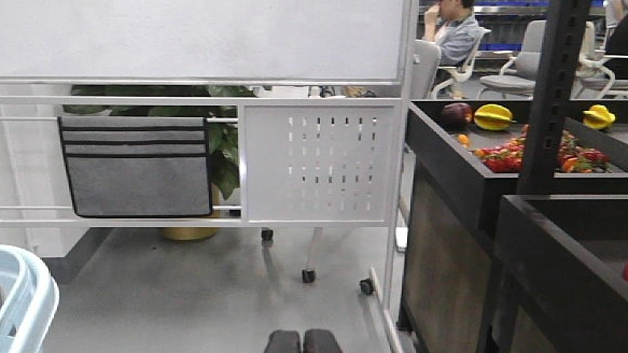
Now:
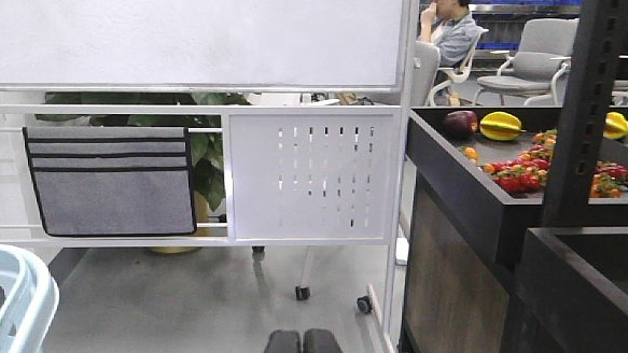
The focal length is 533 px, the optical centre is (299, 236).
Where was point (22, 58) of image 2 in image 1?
[58, 53]
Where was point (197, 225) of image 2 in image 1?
[213, 207]
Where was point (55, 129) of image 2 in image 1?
[87, 119]
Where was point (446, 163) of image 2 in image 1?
[440, 147]
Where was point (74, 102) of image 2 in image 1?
[101, 94]
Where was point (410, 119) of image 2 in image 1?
[410, 111]
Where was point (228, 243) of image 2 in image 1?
[241, 225]
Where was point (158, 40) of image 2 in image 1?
[181, 37]
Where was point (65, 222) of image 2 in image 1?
[93, 204]
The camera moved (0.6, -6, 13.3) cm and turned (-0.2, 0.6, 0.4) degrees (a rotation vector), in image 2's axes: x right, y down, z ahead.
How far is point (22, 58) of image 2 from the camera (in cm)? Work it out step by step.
Same point in image 1: (58, 53)
Lens distortion: small
Without the rotation = (58, 53) rotated by (0.2, -0.6, -0.4) degrees = (50, 52)
Shift in x = 50 − 22 = 28 px
Pixels from centre = 50 − 299 = -249 px
Depth = (focal length × move right − pixels from centre × move ahead) ÷ shift = (533 × 0.6 − (-249) × 13.3) ÷ 28 = (319.8 − (-3311.7)) ÷ 28 = 3631.5 ÷ 28 = 129.7 cm
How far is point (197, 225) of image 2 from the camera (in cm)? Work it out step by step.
Same point in image 1: (213, 207)
Lens distortion: small
Without the rotation = (213, 207) rotated by (0.2, -0.6, -0.4) degrees = (207, 206)
Shift in y = 206 − 225 = -19 px
Pixels from centre = 206 − 236 = -30 px
Depth = (focal length × move down − pixels from centre × move ahead) ÷ shift = (533 × (-6) − (-30) × 13.3) ÷ (-19) = (-3198 − (-399)) ÷ (-19) = -2799 ÷ (-19) = 147.3 cm
